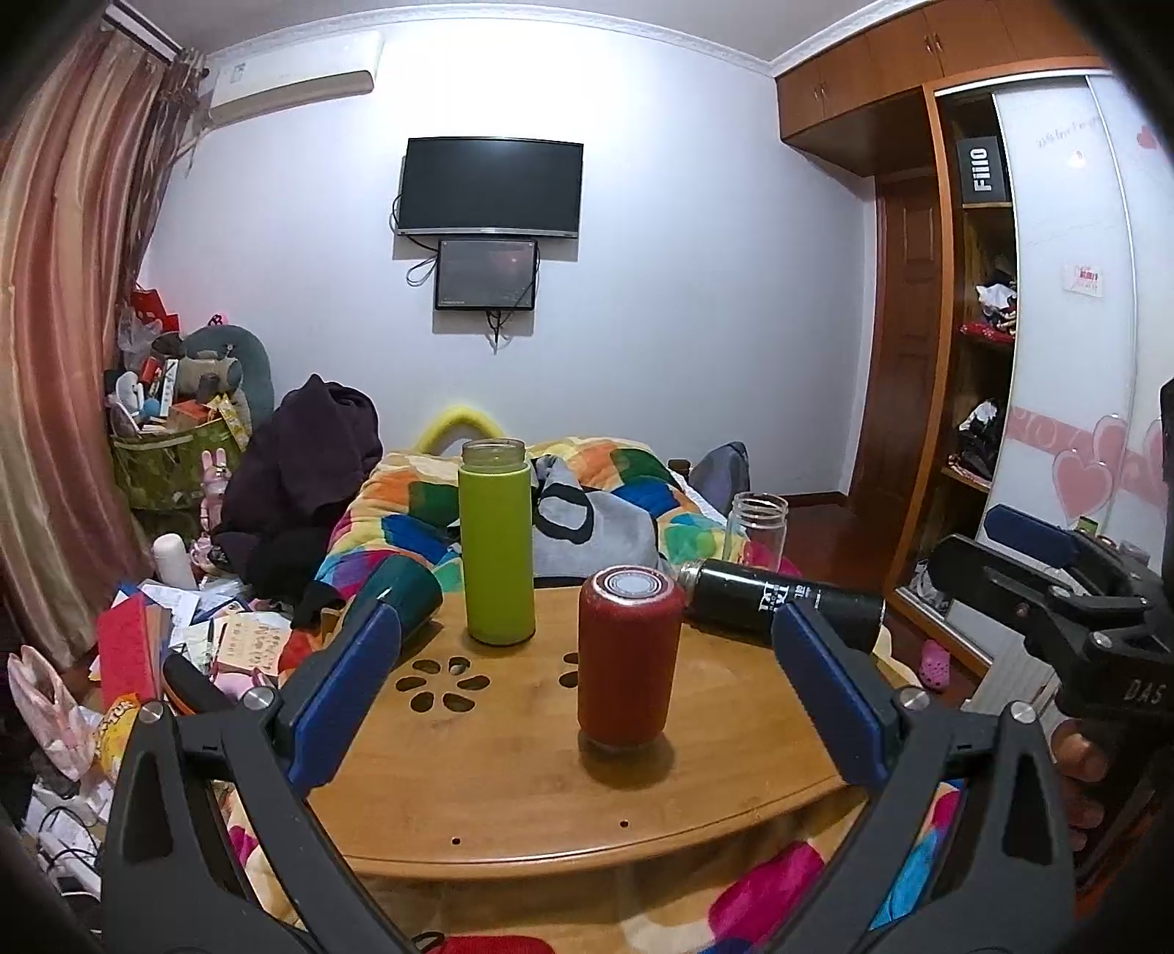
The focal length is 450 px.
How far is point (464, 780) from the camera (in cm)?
23.8
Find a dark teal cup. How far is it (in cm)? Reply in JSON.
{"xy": [400, 595], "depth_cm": 36.6}
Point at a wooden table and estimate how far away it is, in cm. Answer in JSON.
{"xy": [514, 792], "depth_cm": 23.3}
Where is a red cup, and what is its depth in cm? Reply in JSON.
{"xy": [629, 657], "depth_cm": 23.8}
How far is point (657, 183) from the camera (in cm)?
174.2
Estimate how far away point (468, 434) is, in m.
1.90
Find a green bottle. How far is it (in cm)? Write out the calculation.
Location: (497, 542)
Edge pixels: (460, 543), (532, 541)
Span in pixels = √((532 − 460)² + (543 − 541)²) = 72 px
Real span ≈ 6.3 cm
Distance from the camera = focal length × real span ÷ span in pixels = 450 × 6.3 ÷ 72 = 39.4 cm
